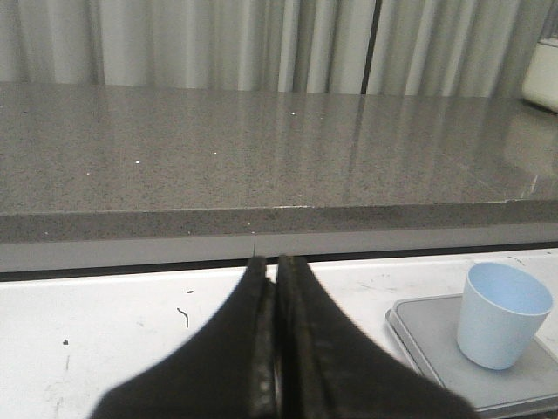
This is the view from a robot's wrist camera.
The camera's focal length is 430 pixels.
For someone behind the camera facing the same way, is the cup on their left-hand side?
Answer:
no
To slip past the scale at pixel (423, 323) without contact, should the gripper travel along the left or right part of the frame?
Answer:
left
If you cut the photo in half but wanted to keep the cup, which half would you keep, left or right?
Answer:
right
